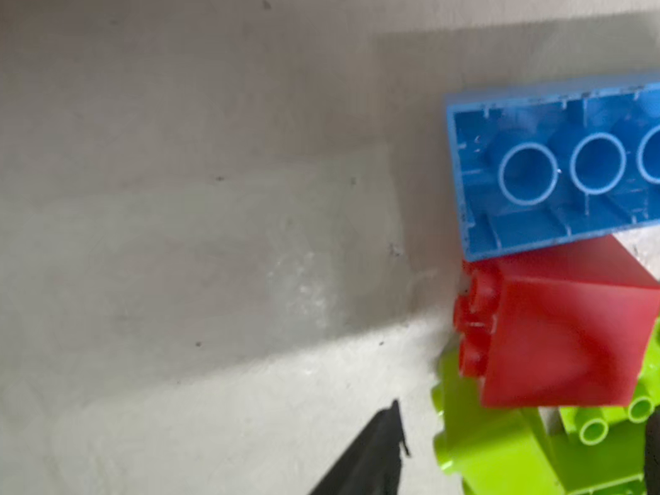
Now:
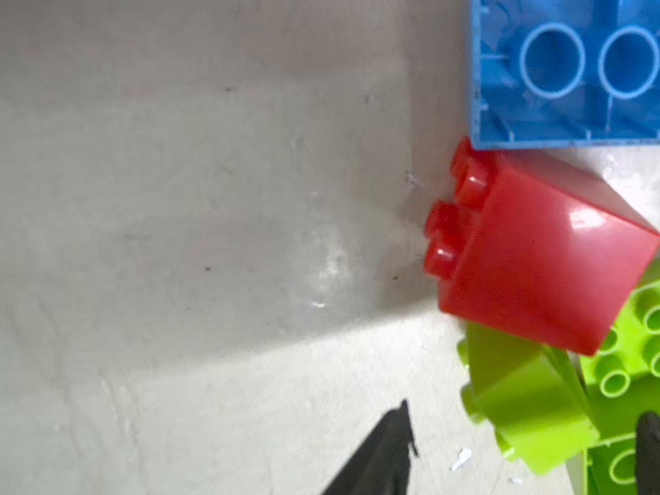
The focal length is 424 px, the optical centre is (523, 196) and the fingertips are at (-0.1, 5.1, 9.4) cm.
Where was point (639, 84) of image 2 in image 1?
[610, 180]
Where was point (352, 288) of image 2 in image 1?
[339, 355]
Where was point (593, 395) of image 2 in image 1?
[573, 444]
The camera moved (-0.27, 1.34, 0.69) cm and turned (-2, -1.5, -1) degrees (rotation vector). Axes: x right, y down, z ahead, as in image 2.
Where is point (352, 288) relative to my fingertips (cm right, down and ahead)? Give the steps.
In image 1: (339, 355)
Lens distortion: small, but non-square pixels can throw off triangulation
Depth ≈ 11.3 cm
Right of the camera ≈ -4.5 cm
Down from the camera ≈ 2.3 cm
From the fingertips = (right, down, depth) − fingertips = (-4.5, 2.3, 11.3) − (-0.1, 5.1, 9.4) = (-4.4, -2.8, 1.9) cm
Is that point where the fingertips would close? no
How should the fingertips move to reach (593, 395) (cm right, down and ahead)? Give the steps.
In image 1: (573, 444)
Lens distortion: small, but non-square pixels can throw off triangulation
Depth ≈ 13.1 cm
Right of the camera ≈ 2.2 cm
Down from the camera ≈ 5.8 cm
From the fingertips = (right, down, depth) − fingertips = (2.2, 5.8, 13.1) − (-0.1, 5.1, 9.4) = (2.3, 0.7, 3.7) cm
Is that point where the fingertips would close? no
